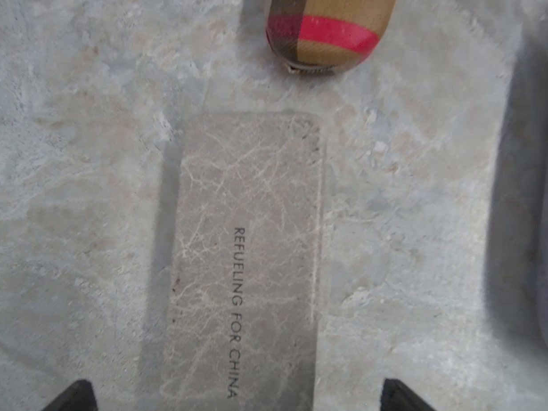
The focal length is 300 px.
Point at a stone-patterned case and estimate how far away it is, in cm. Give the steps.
Pixel: (249, 251)
Opposite edges: (169, 295), (315, 303)
Size in the image = √((315 - 169)² + (303 - 295)²) = 146 px
Real size ≈ 6.2 cm
Distance = focal length × real size / size in the image = 300 × 6.2 / 146 = 12.7 cm
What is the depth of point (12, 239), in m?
0.19
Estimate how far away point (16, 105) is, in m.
0.20
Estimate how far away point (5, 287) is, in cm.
18.5
